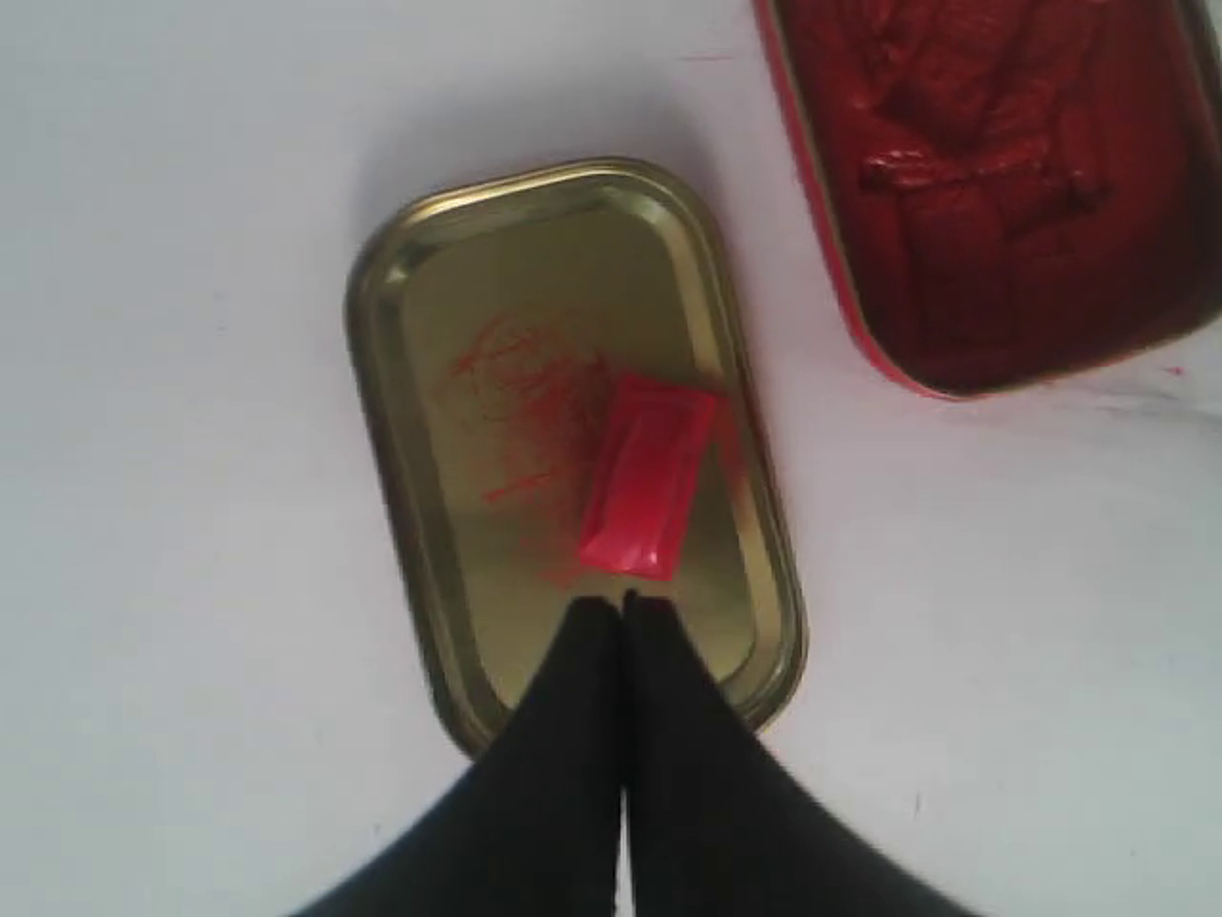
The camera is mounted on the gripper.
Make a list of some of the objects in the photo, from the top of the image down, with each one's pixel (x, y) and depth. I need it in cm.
red tray: [1003, 193], 20.5 cm
gold metal tray: [491, 323], 22.2 cm
red block: [636, 516], 18.7 cm

